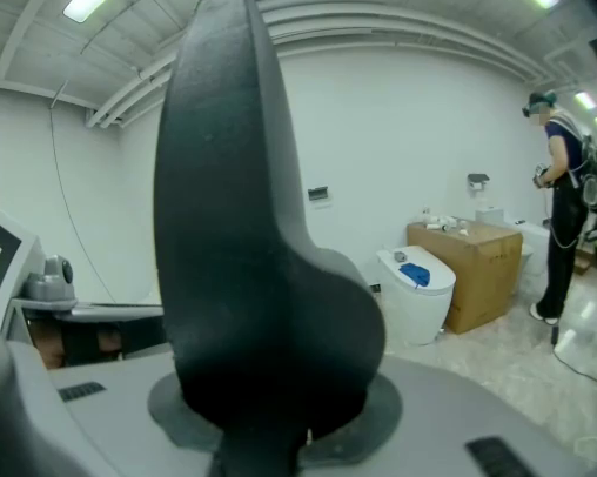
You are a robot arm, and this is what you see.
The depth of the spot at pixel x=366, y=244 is 1.6 m.
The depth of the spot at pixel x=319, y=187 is 1.5 m.
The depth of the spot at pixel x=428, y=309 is 0.9 m.
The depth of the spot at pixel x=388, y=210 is 1.5 m.
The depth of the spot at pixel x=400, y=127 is 1.4 m.
